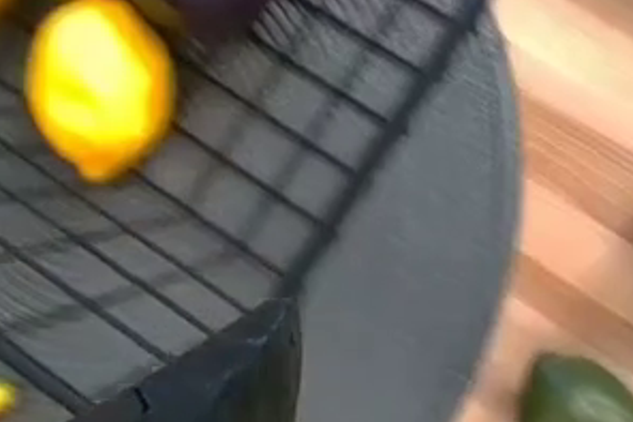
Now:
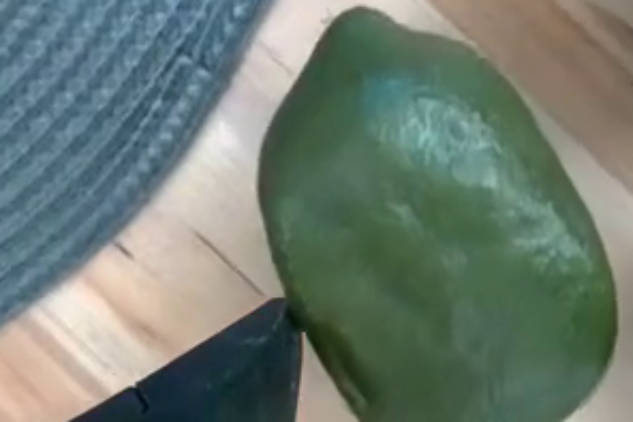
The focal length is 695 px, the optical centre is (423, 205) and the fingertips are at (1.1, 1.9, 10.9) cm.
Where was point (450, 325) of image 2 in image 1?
out of view
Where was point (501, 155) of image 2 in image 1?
[624, 414]
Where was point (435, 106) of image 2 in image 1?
[590, 395]
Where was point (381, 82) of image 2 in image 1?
[567, 389]
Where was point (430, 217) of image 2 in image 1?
out of view
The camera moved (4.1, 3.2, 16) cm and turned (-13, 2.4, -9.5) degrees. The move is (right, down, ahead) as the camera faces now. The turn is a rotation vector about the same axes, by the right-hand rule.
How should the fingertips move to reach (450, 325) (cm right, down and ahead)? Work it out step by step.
In image 1: out of view, so can't triangulate
Depth by eye ≈ 9.5 cm
Right of the camera = (x − centre x) × depth ÷ focal length = (450 − 423) × 9.5 ÷ 695 = 0.4 cm
Down from the camera = (y − centre y) × depth ÷ focal length = (325 − 205) × 9.5 ÷ 695 = 1.6 cm
Offset = (right, down, depth) − fingertips = (0.4, 1.6, 9.5) − (1.1, 1.9, 10.9) = (-0.7, -0.3, -1.4) cm
Is that point where the fingertips would close? yes
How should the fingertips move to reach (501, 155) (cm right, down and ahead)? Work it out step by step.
In image 1: (624, 414)
Lens distortion: small
Without the rotation = (624, 414) rotated by (13, -2.4, 9.5) degrees = (562, 276)
Shift in y = 276 − 155 = 121 px
Pixels from centre = 276 − 205 = 71 px
Depth = (focal length × move down − pixels from centre × move ahead) ÷ shift = (695 × 3.2 − 71 × 16) ÷ 121 = (2224 − 1136) ÷ 121 = 1088 ÷ 121 = 9.0 cm
Right of the camera = (x − centre x) × depth ÷ focal length = (501 − 423) × 9.0 ÷ 695 = 1.0 cm
Down from the camera = (y − centre y) × depth ÷ focal length = (155 − 205) × 9.0 ÷ 695 = -0.6 cm
Offset = (right, down, depth) − fingertips = (1.0, -0.6, 9.0) − (1.1, 1.9, 10.9) = (-0.1, -2.5, -1.9) cm
Is that point where the fingertips would close? no
